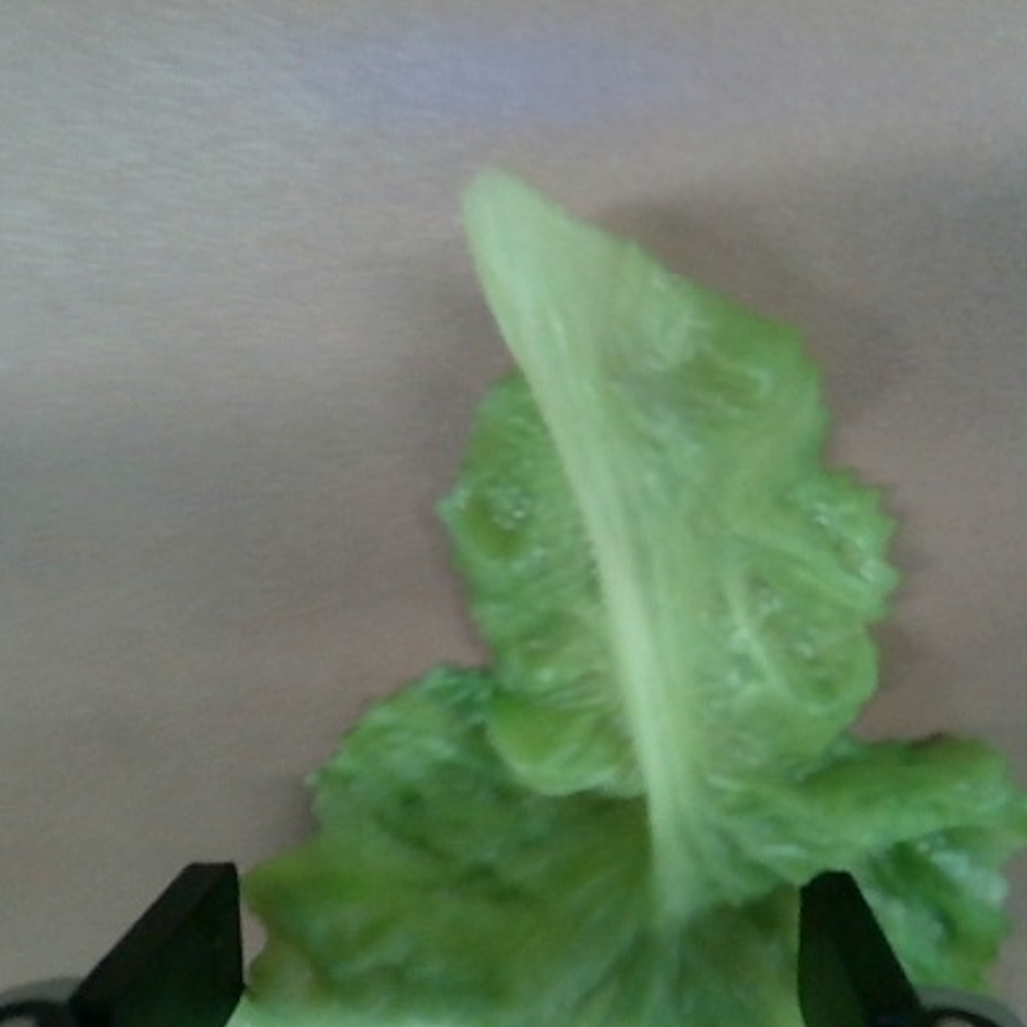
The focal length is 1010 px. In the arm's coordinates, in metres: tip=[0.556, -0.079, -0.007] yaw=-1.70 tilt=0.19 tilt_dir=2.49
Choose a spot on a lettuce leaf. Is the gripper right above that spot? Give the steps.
Lettuce leaf: at (533, 913)
Going straight down, the gripper lands at: (529, 895)
Error right in the image ≈ 0.003 m
Error up in the image ≈ 0.011 m
Image right, in the arm's axes = (cos(yaw), sin(yaw)) = (cos(-1.70), sin(-1.70)) = (-0.129, -0.992)
Image up, in the arm's axes = (-sin(yaw), cos(yaw)) = (0.992, -0.129)
Move = error right × image right + error up × image up = 0.003 × (-0.129, -0.992) + 0.011 × (0.992, -0.129) = (0.011, -0.004) m
Goal = tip + move = (0.556, -0.079) + (0.011, -0.004) = (0.567, -0.083) m
Length of the move = √(0.011² + (-0.004)²) = 0.012 m
Lined up (within 0.02 m)? 0.012 < 0.02, so yes
